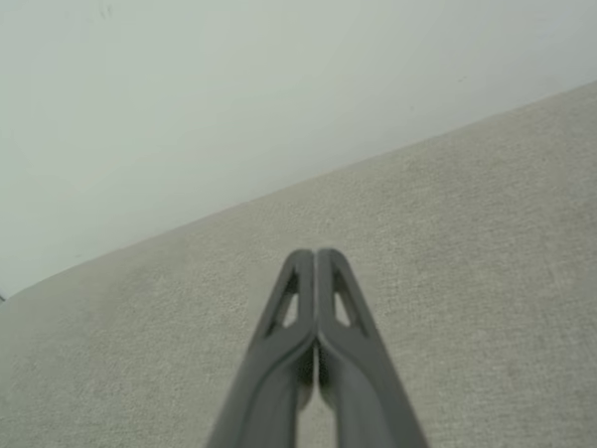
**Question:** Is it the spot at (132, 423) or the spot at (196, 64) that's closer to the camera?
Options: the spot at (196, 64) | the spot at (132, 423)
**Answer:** the spot at (132, 423)

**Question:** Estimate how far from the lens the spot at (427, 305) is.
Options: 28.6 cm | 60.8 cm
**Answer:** 28.6 cm

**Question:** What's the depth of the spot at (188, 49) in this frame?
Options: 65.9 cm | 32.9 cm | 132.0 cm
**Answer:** 65.9 cm

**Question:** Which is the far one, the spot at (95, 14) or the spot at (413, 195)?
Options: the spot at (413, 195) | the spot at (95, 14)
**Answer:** the spot at (95, 14)

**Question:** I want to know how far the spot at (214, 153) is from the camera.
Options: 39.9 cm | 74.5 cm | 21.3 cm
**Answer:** 74.5 cm

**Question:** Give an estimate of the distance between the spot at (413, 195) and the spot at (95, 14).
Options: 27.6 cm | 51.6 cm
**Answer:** 51.6 cm

